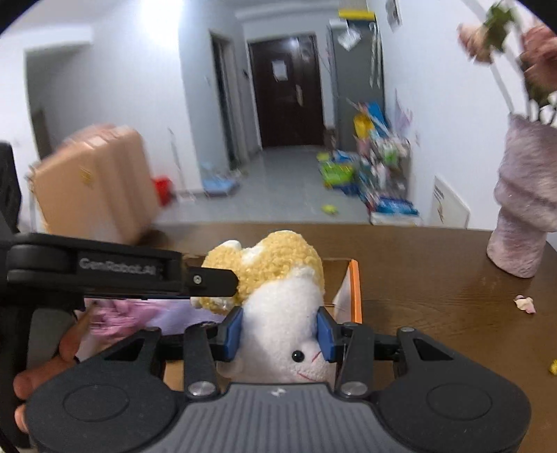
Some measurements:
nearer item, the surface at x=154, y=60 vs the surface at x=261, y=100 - the surface at x=154, y=60
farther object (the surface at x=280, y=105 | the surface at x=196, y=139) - the surface at x=280, y=105
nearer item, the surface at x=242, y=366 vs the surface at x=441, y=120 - the surface at x=242, y=366
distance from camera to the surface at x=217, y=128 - 2.97 metres
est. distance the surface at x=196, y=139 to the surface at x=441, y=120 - 2.37 metres
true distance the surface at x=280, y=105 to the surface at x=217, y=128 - 1.68 metres
